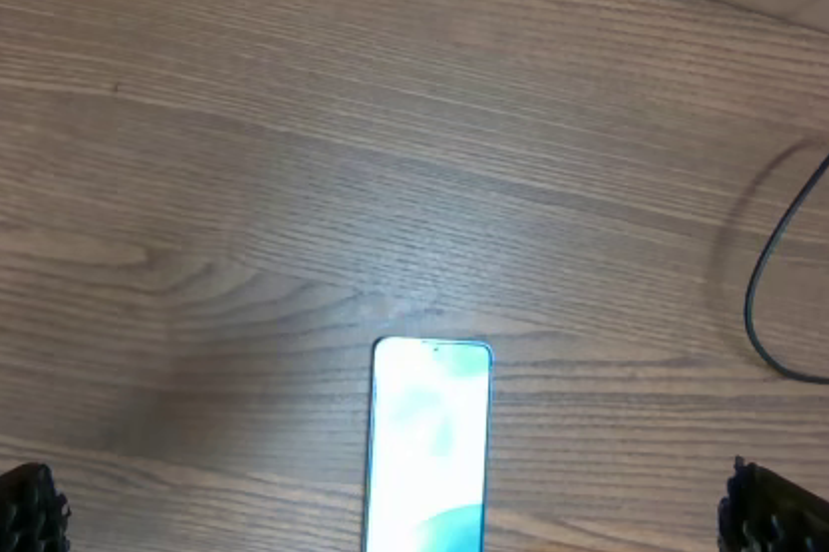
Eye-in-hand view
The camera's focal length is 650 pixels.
lateral correction for the phone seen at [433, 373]: Right
